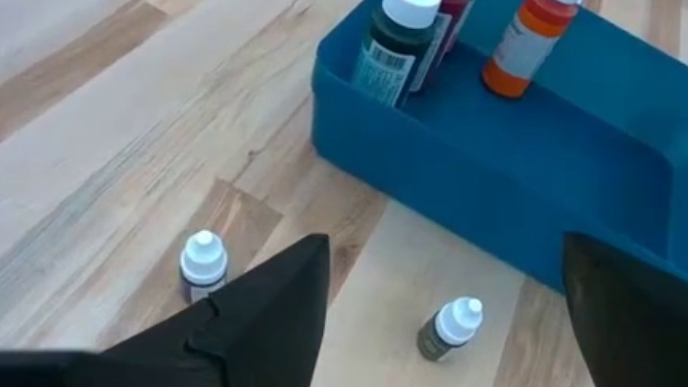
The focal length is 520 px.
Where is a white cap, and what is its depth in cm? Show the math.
Position in the image: (203, 257)
Opposite edges: (203, 231), (203, 284)
Apparent size = 284 - 231 = 53 px
Physical size ~ 2.1 cm
Distance = focal length * physical size / apparent size = 520 * 2.1 / 53 = 20.6 cm
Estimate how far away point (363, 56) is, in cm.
27.6
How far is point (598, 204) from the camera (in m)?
0.348
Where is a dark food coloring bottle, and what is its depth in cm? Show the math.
Position in the image: (394, 46)
Opposite edges: (381, 7), (431, 31)
Apparent size = sqrt((431 - 381)**2 + (31 - 7)**2) = 55 px
Physical size ~ 2.8 cm
Distance = focal length * physical size / apparent size = 520 * 2.8 / 55 = 26.5 cm
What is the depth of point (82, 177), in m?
0.246
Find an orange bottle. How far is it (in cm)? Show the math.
Position in the image: (547, 11)
Opposite edges: (523, 0), (567, 26)
Apparent size = sqrt((567 - 523)**2 + (26 - 0)**2) = 51 px
Physical size ~ 3.3 cm
Distance = focal length * physical size / apparent size = 520 * 3.3 / 51 = 33.6 cm
